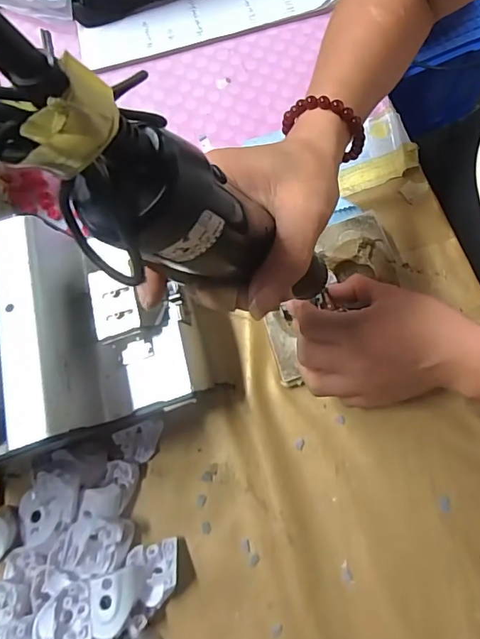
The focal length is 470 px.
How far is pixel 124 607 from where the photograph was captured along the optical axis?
1.230 ft

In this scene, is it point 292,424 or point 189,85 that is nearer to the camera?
point 292,424

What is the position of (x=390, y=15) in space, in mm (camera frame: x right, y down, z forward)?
(98, -200, 255)

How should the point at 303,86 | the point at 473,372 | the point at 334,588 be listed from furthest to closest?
the point at 303,86 → the point at 334,588 → the point at 473,372

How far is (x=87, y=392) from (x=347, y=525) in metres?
0.21

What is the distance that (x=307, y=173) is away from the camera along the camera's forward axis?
0.21 metres

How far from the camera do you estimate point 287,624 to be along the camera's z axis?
0.39 m

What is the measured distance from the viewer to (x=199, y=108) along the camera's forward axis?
17.45 inches

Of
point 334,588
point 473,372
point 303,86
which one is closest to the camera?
point 473,372

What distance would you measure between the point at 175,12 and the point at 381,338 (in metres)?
0.41

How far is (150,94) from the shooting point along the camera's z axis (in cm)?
45.7

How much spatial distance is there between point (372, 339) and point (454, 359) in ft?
0.17

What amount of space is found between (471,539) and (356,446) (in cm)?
9.9

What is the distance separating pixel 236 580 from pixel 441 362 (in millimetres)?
212

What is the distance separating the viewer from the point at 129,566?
38.3 cm

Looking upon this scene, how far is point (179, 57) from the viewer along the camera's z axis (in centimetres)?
45.2

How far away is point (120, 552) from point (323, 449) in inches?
5.97

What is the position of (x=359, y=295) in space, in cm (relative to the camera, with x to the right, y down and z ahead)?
(8.8, -2.2, 34.0)

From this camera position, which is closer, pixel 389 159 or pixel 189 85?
pixel 389 159

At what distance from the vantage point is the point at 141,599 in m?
0.39

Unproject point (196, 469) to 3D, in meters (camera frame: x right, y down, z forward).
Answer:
(-0.027, 0.100, 0.410)

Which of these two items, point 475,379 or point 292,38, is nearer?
point 475,379

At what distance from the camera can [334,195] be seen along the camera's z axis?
0.22 metres
